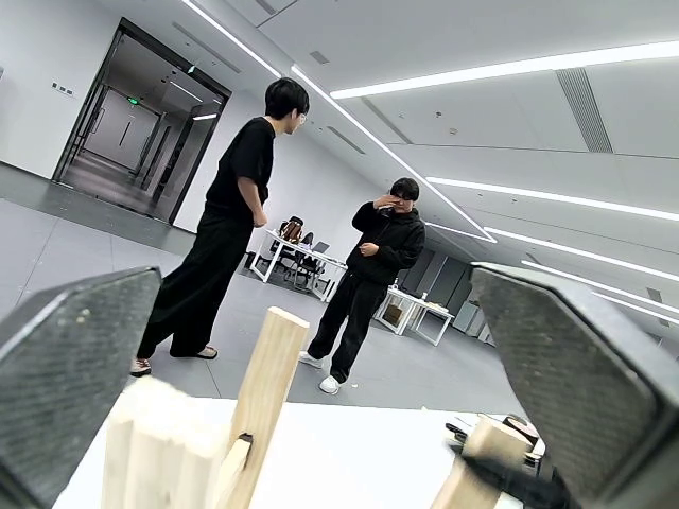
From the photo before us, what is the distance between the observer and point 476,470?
0.284 m

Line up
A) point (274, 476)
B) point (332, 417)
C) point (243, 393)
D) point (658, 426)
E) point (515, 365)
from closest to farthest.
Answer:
point (658, 426) < point (515, 365) < point (243, 393) < point (274, 476) < point (332, 417)

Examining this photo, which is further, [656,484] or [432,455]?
[432,455]

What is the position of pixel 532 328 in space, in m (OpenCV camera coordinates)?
(0.043, 0.014, 0.070)

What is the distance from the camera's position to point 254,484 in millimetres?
243

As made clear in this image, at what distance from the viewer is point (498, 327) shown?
0.269 feet

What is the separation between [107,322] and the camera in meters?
0.070

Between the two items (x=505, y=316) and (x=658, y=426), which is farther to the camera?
(x=505, y=316)

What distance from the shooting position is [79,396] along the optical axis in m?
0.062

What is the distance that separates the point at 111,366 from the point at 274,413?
0.187 meters

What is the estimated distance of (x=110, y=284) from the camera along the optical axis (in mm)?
72

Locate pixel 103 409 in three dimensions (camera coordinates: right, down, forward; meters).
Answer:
(-0.052, 0.032, 0.072)

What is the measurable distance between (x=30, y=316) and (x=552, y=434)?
0.323 ft

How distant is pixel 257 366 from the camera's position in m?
0.239

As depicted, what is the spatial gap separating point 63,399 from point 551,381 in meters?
0.092

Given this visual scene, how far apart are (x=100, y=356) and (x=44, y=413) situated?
1.6cm

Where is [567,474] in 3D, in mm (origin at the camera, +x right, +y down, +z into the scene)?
(45, 41, 62)

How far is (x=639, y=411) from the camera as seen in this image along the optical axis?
4.8 centimetres

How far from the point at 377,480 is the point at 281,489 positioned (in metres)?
0.178

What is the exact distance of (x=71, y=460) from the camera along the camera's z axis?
0.204ft

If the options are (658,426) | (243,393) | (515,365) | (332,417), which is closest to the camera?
(658,426)

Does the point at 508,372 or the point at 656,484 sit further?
the point at 508,372
